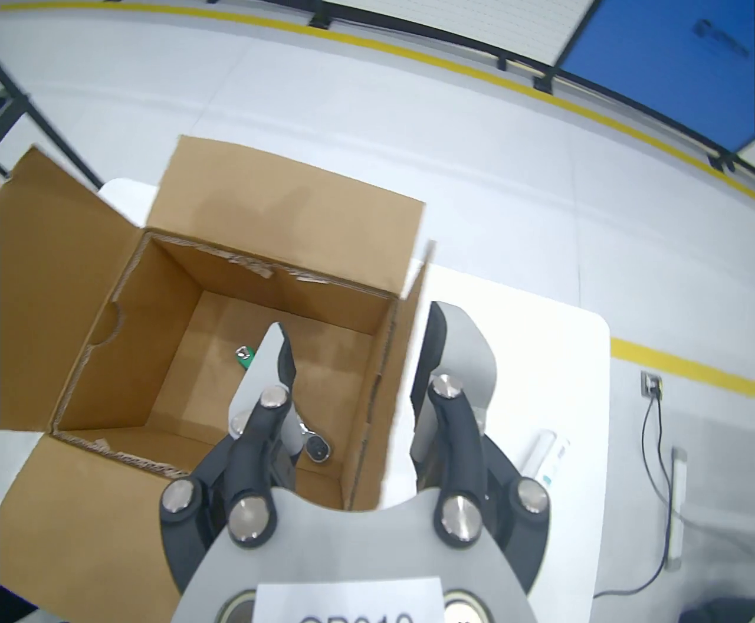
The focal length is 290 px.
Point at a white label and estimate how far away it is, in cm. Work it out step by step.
Pixel: (415, 600)
Edge pixels: (255, 600), (443, 600)
Size in pixels = 443 - 255 = 188 px
Physical size ≈ 3.3 cm
Distance from the camera = focal length × physical size / size in pixels = 290 × 3.3 / 188 = 5.1 cm
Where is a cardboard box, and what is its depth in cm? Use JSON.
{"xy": [124, 325], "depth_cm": 32.3}
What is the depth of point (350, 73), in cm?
161.1
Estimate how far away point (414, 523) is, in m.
0.06
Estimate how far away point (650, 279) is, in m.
1.41
